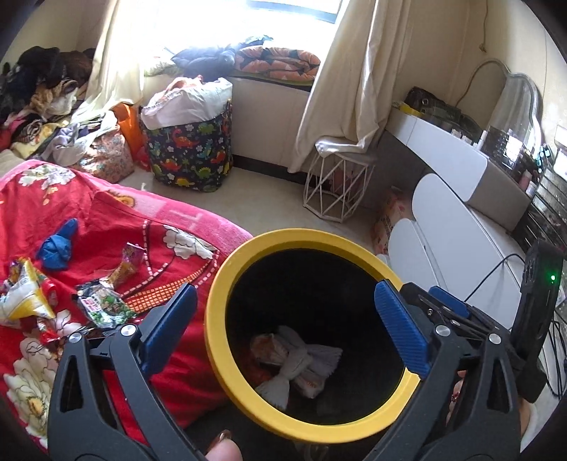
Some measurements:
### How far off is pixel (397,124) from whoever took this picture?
About 91.6 centimetres.

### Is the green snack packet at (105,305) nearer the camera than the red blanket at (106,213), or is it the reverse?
The green snack packet.

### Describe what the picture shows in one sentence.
A black gripper with blue pads is open in a cluttered room, in front of a yellow-rimmed dark bin with crumpled items inside and beside a red floral blanket scattered with small objects.

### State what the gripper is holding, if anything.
Nothing

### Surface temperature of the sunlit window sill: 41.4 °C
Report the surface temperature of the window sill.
41.4 °C

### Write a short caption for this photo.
Gripper above a bin in a cluttered bedroom

